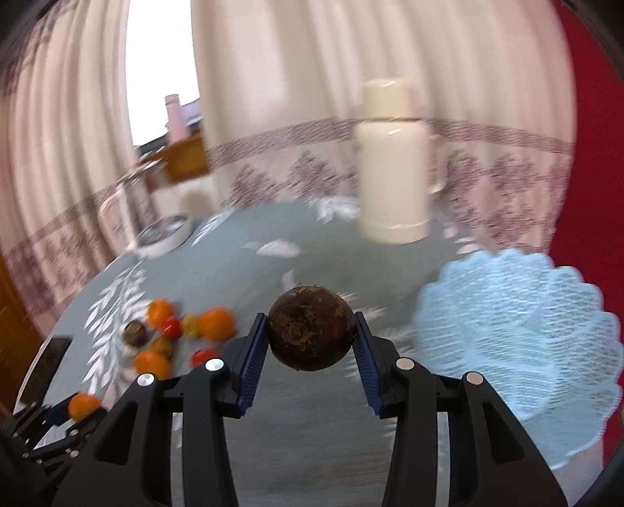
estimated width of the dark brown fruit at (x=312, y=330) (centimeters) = 4
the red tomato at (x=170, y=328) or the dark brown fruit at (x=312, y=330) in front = dark brown fruit
